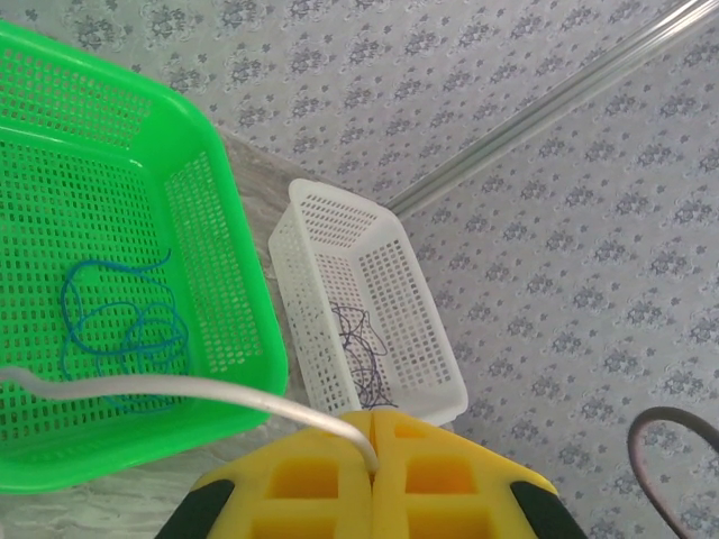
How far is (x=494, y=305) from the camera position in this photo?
859 mm

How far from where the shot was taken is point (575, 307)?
765mm

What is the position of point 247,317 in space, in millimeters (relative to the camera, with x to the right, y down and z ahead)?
(-118, 47, 443)

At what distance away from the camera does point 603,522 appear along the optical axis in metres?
0.681

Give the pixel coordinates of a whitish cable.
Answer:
[169,387]

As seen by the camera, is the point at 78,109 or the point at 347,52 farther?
the point at 347,52

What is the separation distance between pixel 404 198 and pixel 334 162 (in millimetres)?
221

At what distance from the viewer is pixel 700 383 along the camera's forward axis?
2.095 feet

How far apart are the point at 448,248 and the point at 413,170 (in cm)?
18.4

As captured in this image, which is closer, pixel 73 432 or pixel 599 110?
pixel 73 432

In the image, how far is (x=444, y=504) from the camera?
0.058 m

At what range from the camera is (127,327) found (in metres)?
0.421

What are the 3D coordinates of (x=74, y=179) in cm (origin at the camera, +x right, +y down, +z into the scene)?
(-29.9, -9.4, 44.9)

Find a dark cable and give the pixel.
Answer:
(366, 355)

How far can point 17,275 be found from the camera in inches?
14.76

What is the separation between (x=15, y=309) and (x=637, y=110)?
910 millimetres

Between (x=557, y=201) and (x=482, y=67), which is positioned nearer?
(x=482, y=67)

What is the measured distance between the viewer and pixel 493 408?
82.2cm

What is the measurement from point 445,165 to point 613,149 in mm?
319
